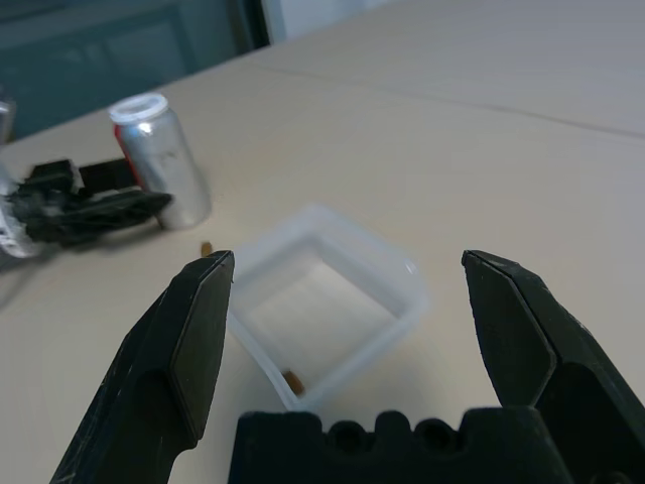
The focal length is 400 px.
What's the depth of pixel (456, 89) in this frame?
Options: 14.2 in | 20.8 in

20.8 in

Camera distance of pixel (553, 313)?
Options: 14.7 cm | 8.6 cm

8.6 cm

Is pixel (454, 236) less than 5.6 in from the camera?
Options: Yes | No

No

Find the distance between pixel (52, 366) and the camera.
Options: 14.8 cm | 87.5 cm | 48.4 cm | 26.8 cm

26.8 cm

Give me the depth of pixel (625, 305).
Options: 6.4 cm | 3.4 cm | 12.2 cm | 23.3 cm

23.3 cm

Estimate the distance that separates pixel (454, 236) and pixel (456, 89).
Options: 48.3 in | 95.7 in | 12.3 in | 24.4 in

12.3 in

